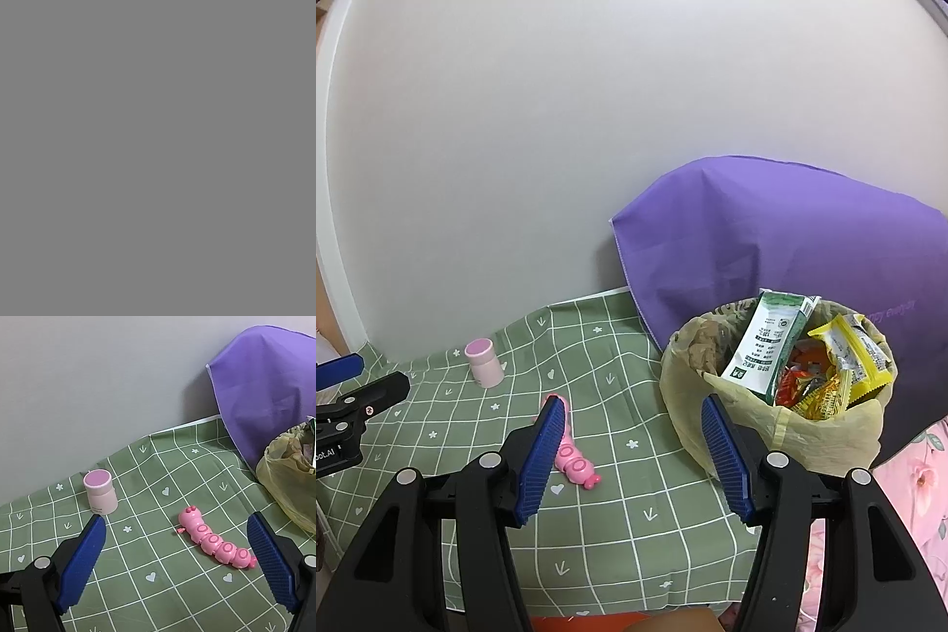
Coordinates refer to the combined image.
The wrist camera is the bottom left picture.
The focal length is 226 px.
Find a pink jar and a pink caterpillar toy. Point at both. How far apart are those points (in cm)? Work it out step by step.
Pink jar: pixel (101, 492), depth ≈ 36.2 cm
Pink caterpillar toy: pixel (214, 544), depth ≈ 31.2 cm
Difference in the image plane ≈ 19.4 cm
Depth difference = 36.2 - 31.2 = 5.0 cm
Straight-line distance = √(difference in the image plane² + depth difference²) = √(19.4² + 5.0²) = 20.0 cm
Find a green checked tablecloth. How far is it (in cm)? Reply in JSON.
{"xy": [140, 593], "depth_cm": 26.7}
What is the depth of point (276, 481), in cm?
37.4
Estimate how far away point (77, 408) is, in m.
0.376
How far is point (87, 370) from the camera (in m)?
0.359
